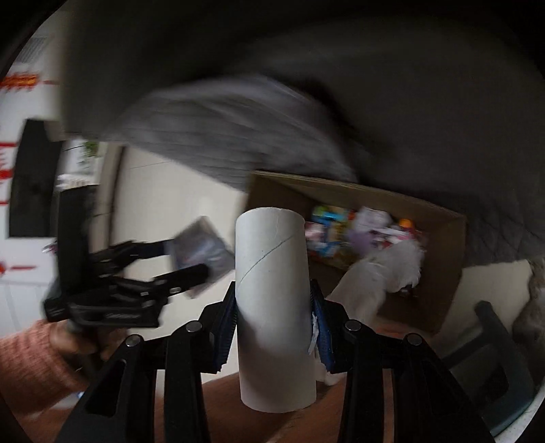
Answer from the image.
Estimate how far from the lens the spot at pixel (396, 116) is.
86 millimeters
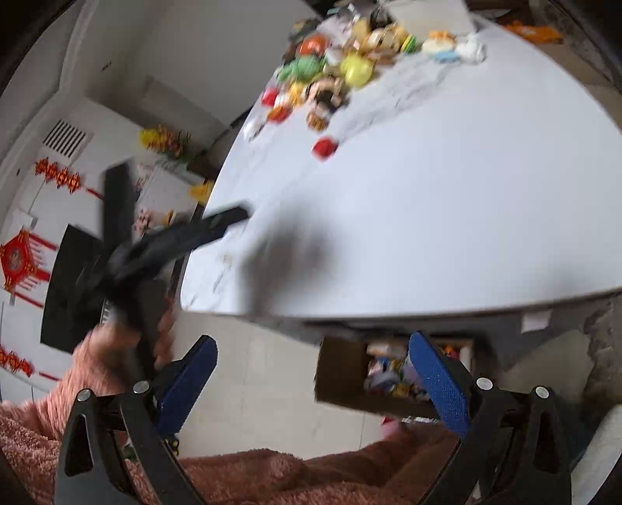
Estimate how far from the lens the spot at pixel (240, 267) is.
340 millimeters
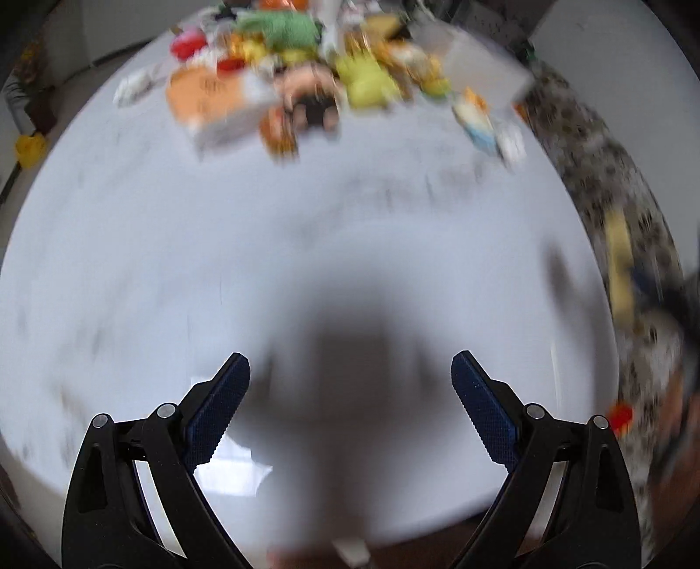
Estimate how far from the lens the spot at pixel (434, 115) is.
287 millimeters
